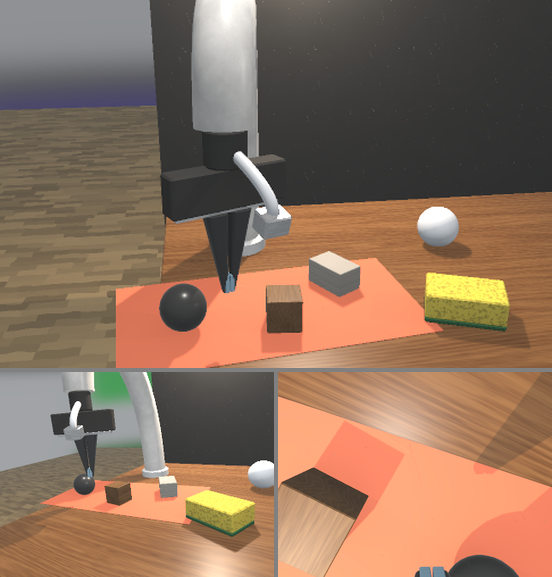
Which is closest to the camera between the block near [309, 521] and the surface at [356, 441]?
block near [309, 521]
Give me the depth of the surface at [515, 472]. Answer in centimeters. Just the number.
17.2
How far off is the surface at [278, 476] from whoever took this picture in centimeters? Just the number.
16.5
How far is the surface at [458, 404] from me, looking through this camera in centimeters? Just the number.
16.0
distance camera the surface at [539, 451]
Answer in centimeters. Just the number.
16.9
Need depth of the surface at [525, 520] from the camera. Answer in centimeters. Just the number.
18.0
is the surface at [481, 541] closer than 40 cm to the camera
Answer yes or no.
Yes.
